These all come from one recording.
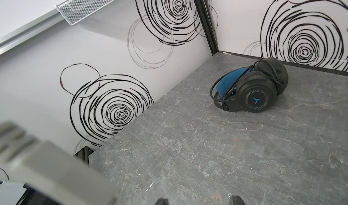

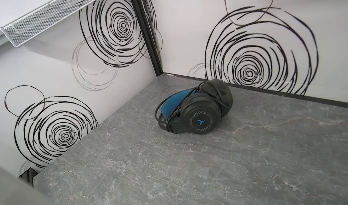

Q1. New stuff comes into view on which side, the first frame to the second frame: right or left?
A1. right

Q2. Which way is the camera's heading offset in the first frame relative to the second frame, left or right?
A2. left

